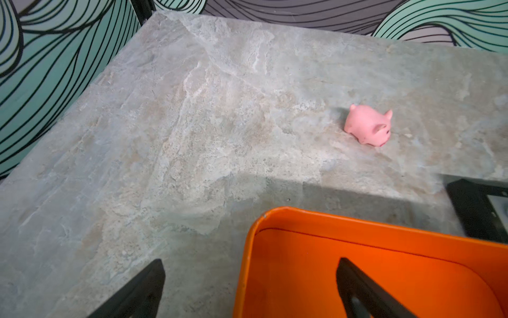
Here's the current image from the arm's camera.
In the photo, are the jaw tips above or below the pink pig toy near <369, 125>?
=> In the photo, the jaw tips are below the pink pig toy near <369, 125>.
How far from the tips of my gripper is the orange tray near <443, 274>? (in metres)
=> Something like 0.152 metres.
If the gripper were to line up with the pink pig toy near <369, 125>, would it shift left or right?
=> From what I can see, right.
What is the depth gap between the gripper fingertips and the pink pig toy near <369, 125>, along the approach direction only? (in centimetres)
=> The pink pig toy near <369, 125>: 11.1 centimetres.
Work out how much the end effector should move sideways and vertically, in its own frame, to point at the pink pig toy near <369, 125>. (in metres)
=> Move the gripper 0.120 metres right and 0.040 metres up.
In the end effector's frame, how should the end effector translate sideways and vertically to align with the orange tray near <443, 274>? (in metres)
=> The sideways and vertical offset from the gripper's axis to the orange tray near <443, 274> is 0.145 metres right and 0.040 metres down.
